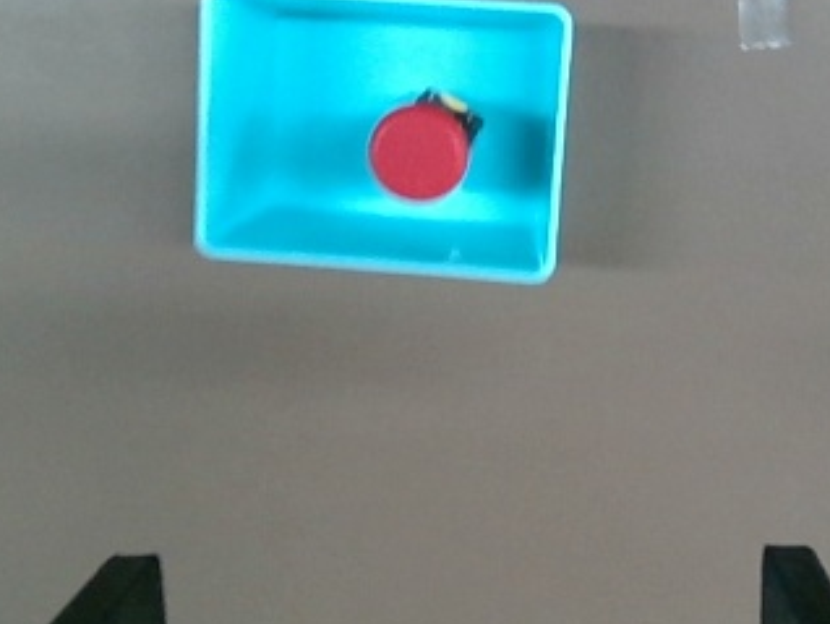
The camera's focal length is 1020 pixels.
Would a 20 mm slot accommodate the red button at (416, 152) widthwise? No.
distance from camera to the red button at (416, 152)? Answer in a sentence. In this image, the depth of the red button at (416, 152) is roughly 38.6 cm.
